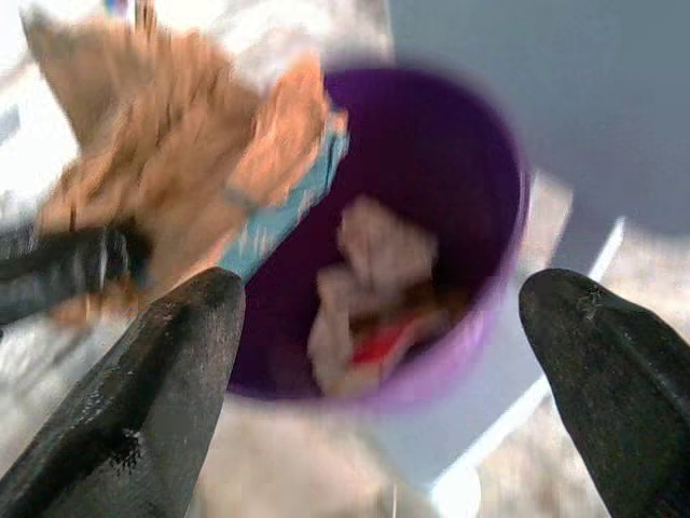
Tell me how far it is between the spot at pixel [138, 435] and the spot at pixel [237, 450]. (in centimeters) 90.5 cm.
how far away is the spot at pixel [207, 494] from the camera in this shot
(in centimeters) 85.1 cm.
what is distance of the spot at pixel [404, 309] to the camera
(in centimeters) 47.5 cm.
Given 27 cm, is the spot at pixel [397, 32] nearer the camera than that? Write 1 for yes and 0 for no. 0
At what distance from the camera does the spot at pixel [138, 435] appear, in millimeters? 57 mm.
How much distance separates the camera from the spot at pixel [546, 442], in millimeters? 687 mm.
